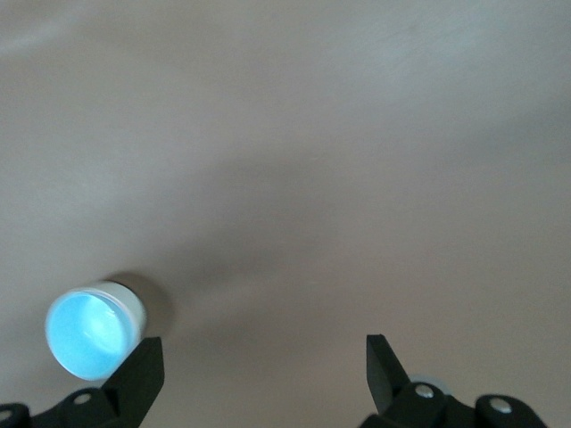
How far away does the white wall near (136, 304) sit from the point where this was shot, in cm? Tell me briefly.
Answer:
It's about 50 centimeters away.
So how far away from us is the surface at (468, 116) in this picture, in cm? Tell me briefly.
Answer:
The surface at (468, 116) sits about 40 centimeters away.
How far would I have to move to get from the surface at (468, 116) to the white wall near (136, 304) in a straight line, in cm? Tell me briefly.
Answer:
Approximately 50 centimeters.
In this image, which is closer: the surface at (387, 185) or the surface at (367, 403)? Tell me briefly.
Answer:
Closer: the surface at (387, 185)
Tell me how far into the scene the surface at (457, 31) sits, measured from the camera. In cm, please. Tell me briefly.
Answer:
Roughly 38 centimeters.
